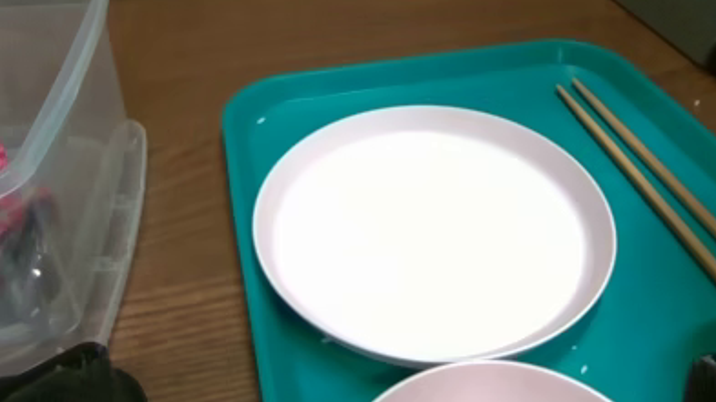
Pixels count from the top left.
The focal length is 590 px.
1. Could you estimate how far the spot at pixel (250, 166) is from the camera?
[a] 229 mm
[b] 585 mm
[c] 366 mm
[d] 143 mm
c
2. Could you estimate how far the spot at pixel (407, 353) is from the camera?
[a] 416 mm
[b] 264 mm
b
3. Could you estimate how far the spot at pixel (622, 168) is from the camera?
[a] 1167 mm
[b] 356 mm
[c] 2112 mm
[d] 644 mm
b
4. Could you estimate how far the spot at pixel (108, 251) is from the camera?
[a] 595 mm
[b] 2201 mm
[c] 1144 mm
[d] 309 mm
d
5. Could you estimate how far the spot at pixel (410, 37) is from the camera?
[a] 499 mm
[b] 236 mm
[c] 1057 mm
a
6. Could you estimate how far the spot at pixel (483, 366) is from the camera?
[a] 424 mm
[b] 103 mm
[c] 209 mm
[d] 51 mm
c
